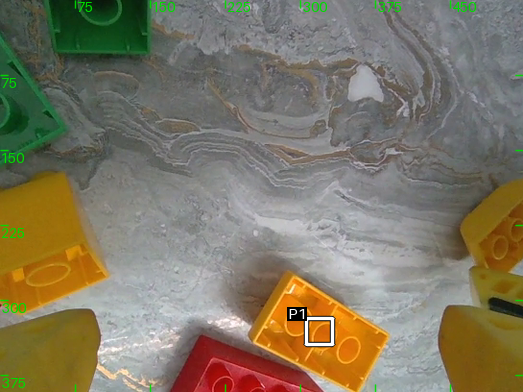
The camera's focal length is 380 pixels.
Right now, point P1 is 8.3 cm from the gripper tips.
